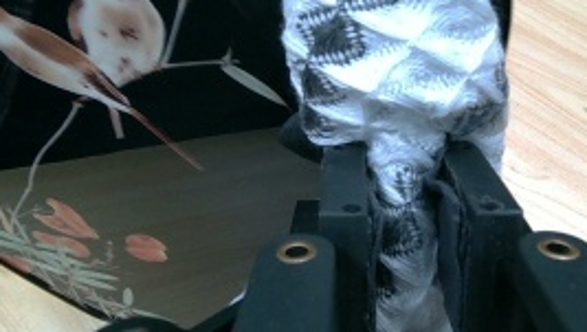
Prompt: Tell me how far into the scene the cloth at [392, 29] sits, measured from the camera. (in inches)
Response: around 3.1in

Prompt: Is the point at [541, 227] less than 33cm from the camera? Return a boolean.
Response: true

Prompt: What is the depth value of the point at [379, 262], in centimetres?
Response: around 8.9cm

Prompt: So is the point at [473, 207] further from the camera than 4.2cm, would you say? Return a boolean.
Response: true

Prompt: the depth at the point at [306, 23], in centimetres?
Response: around 8.3cm

